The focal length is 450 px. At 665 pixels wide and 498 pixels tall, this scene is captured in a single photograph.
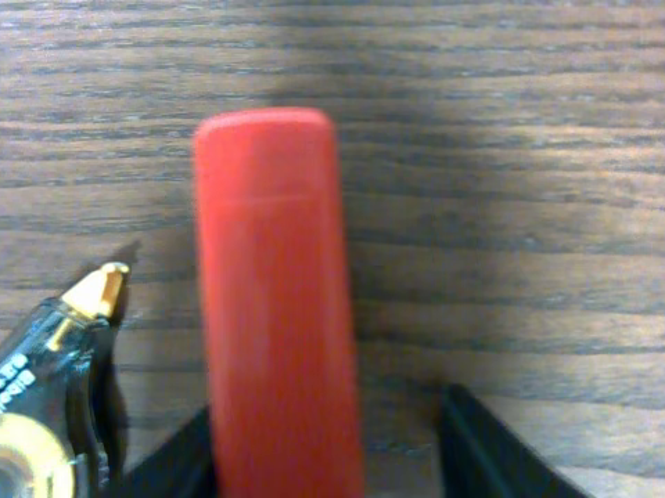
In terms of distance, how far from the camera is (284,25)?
4.10 inches

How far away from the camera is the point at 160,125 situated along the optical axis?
103 mm

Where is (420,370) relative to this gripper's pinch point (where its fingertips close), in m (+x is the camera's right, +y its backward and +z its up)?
(0.017, -0.003, 0.007)

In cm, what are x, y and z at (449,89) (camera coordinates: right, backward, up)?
(2.7, -10.2, 3.7)

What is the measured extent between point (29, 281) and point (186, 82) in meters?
0.057

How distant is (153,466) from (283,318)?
0.027m

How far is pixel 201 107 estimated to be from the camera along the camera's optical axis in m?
0.103

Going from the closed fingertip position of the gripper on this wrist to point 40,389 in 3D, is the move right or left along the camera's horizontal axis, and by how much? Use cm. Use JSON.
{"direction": "left", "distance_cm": 5.8}

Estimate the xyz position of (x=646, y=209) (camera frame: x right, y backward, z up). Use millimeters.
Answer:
(71, -99, 9)

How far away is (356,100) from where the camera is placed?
0.102m

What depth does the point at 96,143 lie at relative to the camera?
103 mm

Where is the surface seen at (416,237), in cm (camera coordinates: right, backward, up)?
(1.9, -10.0, 0.3)

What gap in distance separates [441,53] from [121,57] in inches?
2.90

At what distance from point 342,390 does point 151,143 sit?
74 millimetres

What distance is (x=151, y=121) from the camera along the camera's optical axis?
10.3cm

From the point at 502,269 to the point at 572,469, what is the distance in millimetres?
46

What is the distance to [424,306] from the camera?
0.325 feet

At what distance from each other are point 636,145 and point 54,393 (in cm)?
13.5

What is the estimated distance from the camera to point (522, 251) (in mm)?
99

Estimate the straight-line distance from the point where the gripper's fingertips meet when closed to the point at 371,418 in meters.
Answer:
0.008

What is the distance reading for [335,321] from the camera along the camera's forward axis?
6.0 cm
